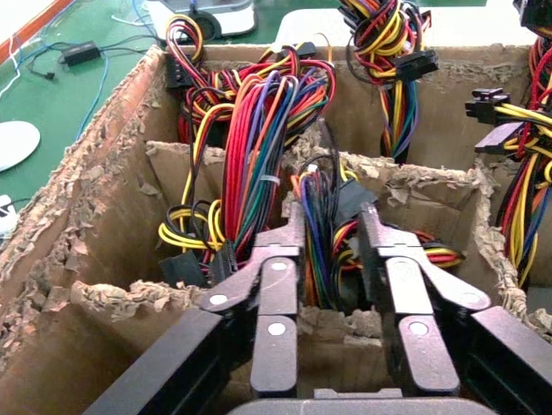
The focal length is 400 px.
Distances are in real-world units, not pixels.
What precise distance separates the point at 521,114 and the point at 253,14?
2.540 m

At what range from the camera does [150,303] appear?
161 mm

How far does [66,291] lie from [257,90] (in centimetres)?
12.0

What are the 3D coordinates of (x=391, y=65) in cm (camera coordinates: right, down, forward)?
(6.4, -7.8, 21.5)

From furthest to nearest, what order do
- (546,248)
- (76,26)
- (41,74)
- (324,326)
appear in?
(76,26) → (41,74) → (546,248) → (324,326)

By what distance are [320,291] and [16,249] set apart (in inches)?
4.81

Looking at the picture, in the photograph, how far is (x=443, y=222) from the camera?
7.78 inches

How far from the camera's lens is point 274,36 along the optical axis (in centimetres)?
235.6

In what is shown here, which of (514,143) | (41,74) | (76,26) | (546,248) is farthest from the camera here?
(76,26)

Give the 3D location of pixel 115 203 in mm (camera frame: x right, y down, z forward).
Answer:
(-82, -2, 209)

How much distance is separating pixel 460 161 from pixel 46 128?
2.304 meters

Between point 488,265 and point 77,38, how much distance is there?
3.244m

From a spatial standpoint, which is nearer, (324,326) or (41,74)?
(324,326)

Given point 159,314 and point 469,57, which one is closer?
point 159,314

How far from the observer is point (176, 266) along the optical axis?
199mm

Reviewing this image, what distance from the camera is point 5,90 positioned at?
95.74 inches

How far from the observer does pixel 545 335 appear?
137mm

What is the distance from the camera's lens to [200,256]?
20.3cm

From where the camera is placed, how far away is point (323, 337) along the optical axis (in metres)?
0.147

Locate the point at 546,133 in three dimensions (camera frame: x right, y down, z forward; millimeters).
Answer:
(110, -30, 152)

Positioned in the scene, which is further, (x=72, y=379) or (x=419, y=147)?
(x=419, y=147)

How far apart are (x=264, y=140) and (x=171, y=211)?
6.7 centimetres

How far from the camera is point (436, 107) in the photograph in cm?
24.5
